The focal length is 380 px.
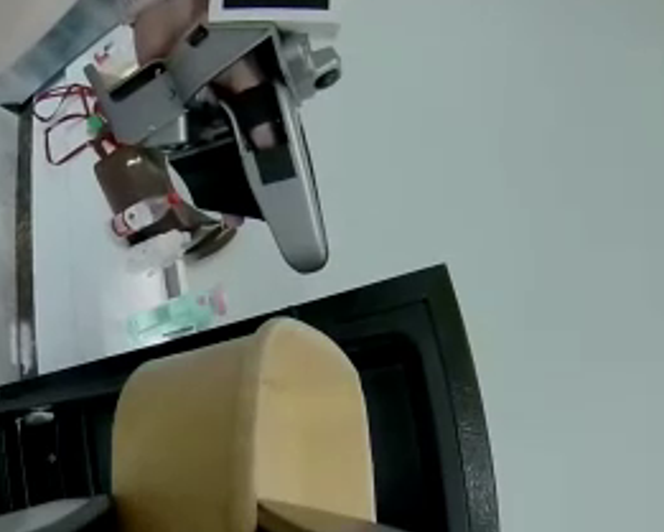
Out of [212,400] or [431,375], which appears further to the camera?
[431,375]

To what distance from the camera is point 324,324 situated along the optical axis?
287 millimetres

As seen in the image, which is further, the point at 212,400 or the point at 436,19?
the point at 436,19

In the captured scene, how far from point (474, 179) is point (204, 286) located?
701mm

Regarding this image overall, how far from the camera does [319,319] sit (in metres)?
0.29

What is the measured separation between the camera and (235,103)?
20.6cm

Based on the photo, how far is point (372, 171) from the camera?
38.42 inches

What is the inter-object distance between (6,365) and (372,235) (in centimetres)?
103.9

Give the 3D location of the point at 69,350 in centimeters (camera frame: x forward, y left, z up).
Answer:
(82.0, 66.8, -21.2)

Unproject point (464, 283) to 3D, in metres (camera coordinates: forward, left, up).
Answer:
(0.868, -0.283, -0.034)

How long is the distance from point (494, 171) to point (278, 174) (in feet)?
2.68

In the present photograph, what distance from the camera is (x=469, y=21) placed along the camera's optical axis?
3.324 ft

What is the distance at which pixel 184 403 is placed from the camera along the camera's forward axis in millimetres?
87

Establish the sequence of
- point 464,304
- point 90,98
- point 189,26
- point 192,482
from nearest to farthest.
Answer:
point 192,482, point 189,26, point 464,304, point 90,98

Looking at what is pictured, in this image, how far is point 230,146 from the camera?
10.07 inches

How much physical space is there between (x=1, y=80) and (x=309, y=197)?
56.37 inches

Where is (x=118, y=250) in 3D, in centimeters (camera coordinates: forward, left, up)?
(91.7, 55.6, 5.5)

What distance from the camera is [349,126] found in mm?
1018

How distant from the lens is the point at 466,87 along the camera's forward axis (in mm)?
970

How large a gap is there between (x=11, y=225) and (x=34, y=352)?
44.7cm

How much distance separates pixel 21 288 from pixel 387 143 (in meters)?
1.10

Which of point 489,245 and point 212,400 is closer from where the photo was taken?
point 212,400

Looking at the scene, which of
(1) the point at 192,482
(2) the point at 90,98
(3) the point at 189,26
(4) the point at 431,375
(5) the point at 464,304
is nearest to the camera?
(1) the point at 192,482
